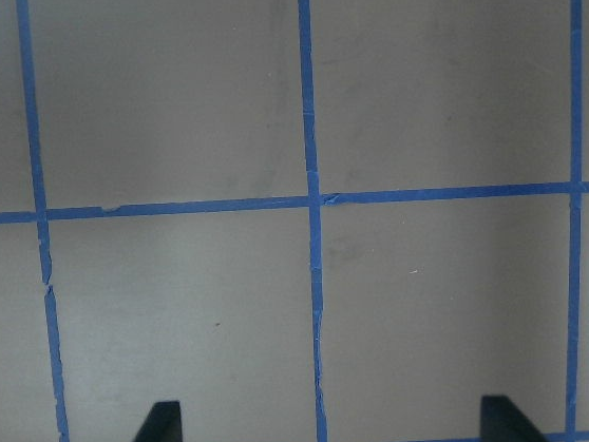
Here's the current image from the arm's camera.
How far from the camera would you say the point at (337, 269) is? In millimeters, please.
446 mm
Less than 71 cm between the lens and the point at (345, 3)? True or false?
True
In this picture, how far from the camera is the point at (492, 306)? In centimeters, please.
45.1 cm
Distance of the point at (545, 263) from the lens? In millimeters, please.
448 mm
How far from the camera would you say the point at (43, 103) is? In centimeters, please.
42.8 cm
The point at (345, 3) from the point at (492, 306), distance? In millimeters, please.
300 mm
